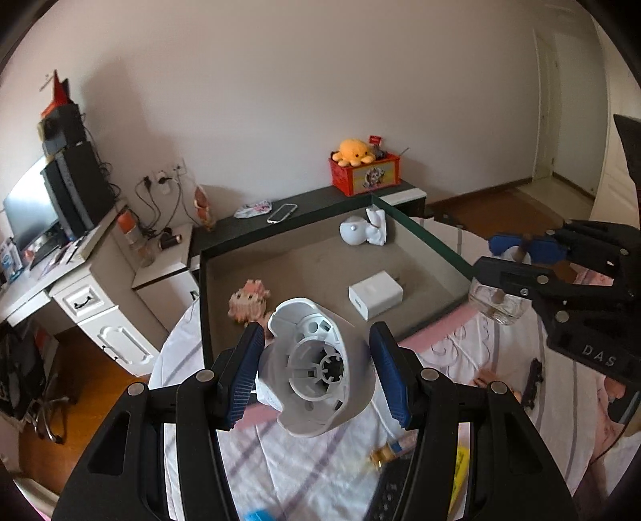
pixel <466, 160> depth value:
157.6 cm
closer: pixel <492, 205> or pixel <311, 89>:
Pixel <311, 89>
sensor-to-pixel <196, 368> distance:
23.9 cm
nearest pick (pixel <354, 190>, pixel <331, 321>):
Pixel <331, 321>
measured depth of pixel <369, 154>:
111.2 cm
